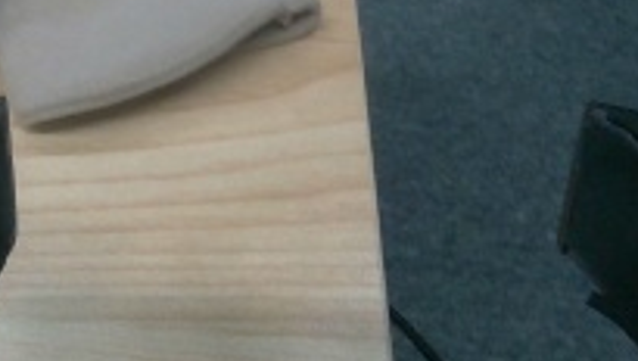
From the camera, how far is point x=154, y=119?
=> 16.2 centimeters, roughly.
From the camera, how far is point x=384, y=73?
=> 105.6 centimeters, roughly.
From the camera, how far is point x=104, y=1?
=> 17.4 centimeters, roughly.
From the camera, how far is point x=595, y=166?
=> 9.2 centimeters, roughly.
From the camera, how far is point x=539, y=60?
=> 110.9 centimeters, roughly.
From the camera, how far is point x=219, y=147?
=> 15.9 centimeters, roughly.
